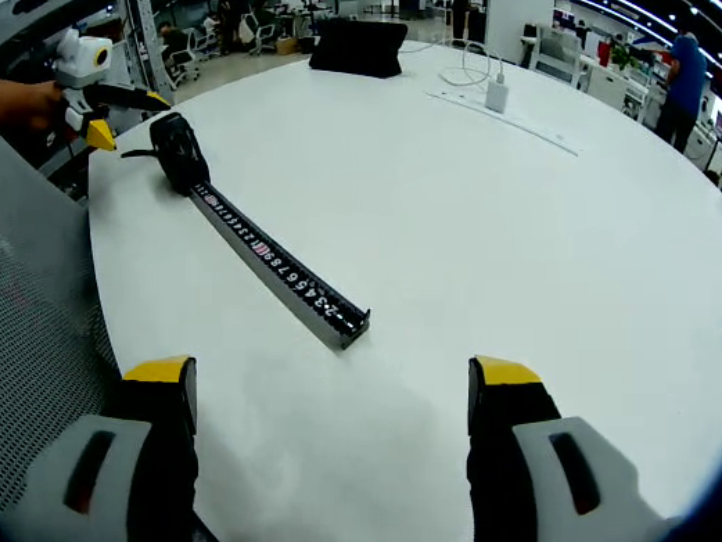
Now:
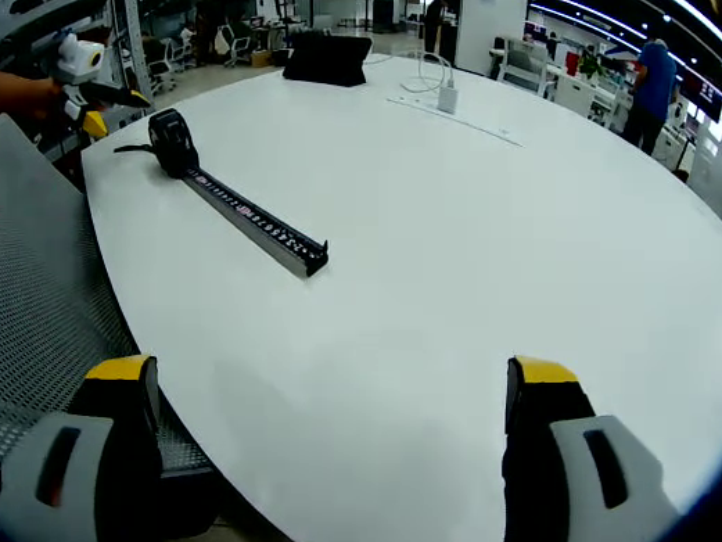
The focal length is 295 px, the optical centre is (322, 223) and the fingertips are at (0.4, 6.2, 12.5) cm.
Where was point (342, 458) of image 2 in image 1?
out of view
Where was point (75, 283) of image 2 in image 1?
[71, 316]
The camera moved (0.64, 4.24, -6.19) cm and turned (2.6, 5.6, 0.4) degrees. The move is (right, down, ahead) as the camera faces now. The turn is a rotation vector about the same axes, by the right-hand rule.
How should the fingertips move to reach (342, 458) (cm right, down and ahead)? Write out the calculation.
Same point in image 1: out of view, so can't triangulate
Estimated depth ≈ 13.3 cm
Right of the camera ≈ 1.2 cm
Down from the camera ≈ 13.9 cm
Offset = (right, down, depth) - fingertips = (1.2, 13.9, 13.3) - (0.4, 6.2, 12.5) = (0.8, 7.7, 0.8) cm
Would closing now pinch that exact spot? no
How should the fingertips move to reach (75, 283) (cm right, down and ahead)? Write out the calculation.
Same point in image 1: (71, 316)
Lens distortion: too large to triangulate
Estimated depth ≈ 20.7 cm
Right of the camera ≈ -24.1 cm
Down from the camera ≈ 5.8 cm
Offset = (right, down, depth) - fingertips = (-24.1, 5.8, 20.7) - (0.4, 6.2, 12.5) = (-24.5, -0.4, 8.2) cm
Would closing now pinch that exact spot? no
